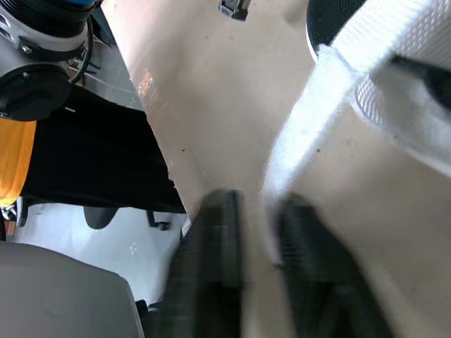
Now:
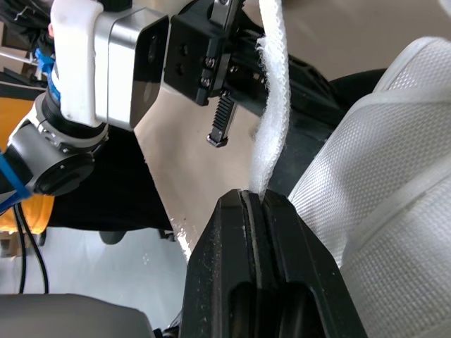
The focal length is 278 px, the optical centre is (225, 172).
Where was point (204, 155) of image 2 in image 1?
[216, 64]
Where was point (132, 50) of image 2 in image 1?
out of view
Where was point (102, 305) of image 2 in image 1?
[71, 261]
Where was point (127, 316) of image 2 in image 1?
[103, 279]
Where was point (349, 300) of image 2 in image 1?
on the gripper
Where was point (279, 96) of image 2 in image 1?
out of view
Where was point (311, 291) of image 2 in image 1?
on the gripper
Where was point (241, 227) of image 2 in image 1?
on the gripper
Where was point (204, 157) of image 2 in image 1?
[215, 66]
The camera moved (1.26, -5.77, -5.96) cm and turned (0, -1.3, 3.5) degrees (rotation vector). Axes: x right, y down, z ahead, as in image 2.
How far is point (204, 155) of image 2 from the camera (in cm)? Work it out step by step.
Same point in image 1: (216, 64)
Lens distortion: small
With the camera's turn undone = (216, 64) rotated by (0, 1.3, -3.5) degrees = (216, 65)
Shift in y = 65 - 155 = -90 px
Pixels from centre = 65 - 172 = -107 px
Depth = (focal length × move down - pixels from centre × move ahead) / shift = (278 × (-5.77) - (-107) × (-5.96)) / (-90) = (-1604.06 - 637.72) / (-90) = -2241.78 / (-90) = 24.9 cm
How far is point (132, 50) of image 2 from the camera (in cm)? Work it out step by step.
Same point in image 1: out of view, so can't triangulate
Estimated depth ≈ 9.7 cm
